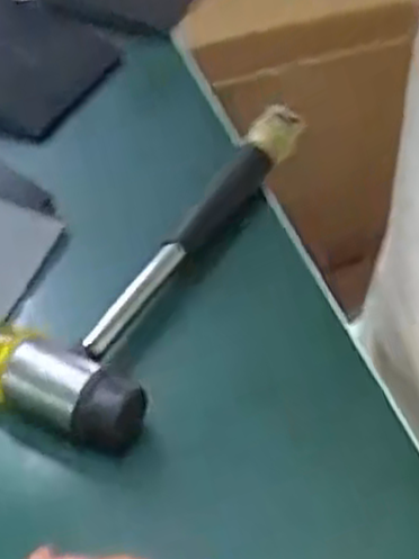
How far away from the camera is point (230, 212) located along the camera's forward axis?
503 millimetres

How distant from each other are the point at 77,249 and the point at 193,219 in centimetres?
7.3

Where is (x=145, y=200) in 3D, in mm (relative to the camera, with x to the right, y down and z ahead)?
(-38, -46, 532)

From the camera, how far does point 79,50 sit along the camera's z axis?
23.57 inches

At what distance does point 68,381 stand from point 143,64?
0.259m

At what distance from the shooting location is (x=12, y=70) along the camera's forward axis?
583 millimetres

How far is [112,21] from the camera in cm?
59.4

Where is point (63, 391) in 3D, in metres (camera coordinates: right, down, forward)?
(-0.064, 0.050, 0.388)

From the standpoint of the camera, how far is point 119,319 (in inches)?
17.02

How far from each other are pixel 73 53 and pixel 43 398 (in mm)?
290

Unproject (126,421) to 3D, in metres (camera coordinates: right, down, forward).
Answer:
(-0.037, 0.063, 0.389)

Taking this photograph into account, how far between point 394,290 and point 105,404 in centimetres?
15.6

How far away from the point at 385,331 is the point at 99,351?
0.481 ft

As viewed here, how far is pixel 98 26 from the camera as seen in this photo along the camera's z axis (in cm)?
58.9

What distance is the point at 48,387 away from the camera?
390 mm

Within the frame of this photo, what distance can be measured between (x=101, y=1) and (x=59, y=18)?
31 mm

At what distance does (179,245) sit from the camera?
1.542 ft

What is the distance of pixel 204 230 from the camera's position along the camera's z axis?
49.5cm
